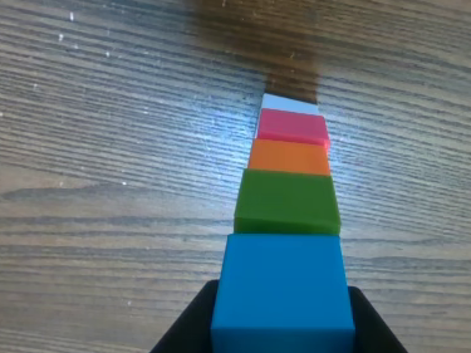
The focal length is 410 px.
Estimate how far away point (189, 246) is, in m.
0.232
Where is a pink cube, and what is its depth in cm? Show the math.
Position in the image: (289, 127)
Edges: (259, 122), (326, 133)
Size in the image = √((326 - 259)² + (133 - 122)²) = 68 px
Real size ≈ 2.4 cm
Distance from the camera = focal length × real size / size in the image = 410 × 2.4 / 68 = 14.5 cm
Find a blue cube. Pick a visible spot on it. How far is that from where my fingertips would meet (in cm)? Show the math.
Where the fingertips would meet: pixel (282, 304), depth ≈ 9.9 cm
Blue cube: pixel (280, 328), depth ≈ 7.3 cm
Ahead = object depth - fingertip depth = 7.3 - 9.9 = -2.6 cm
Right of the fingertips ≈ 0.0 cm
Down from the fingertips ≈ -0.4 cm
Total distance = √(ahead² + right² + down²) = √((-2.6)² + 0.0² + (-0.4)²) = 2.6 cm
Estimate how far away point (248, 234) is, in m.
0.098
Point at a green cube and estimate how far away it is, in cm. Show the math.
Position in the image: (286, 200)
Edges: (238, 200), (336, 202)
Size in the image = √((336 - 238)² + (202 - 200)²) = 98 px
Real size ≈ 2.4 cm
Distance from the camera = focal length × real size / size in the image = 410 × 2.4 / 98 = 10.0 cm
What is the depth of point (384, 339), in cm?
7.0
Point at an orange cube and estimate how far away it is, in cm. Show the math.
Position in the image: (280, 156)
Edges: (251, 153), (328, 160)
Size in the image = √((328 - 251)² + (160 - 153)²) = 77 px
Real size ≈ 2.4 cm
Distance from the camera = focal length × real size / size in the image = 410 × 2.4 / 77 = 12.8 cm
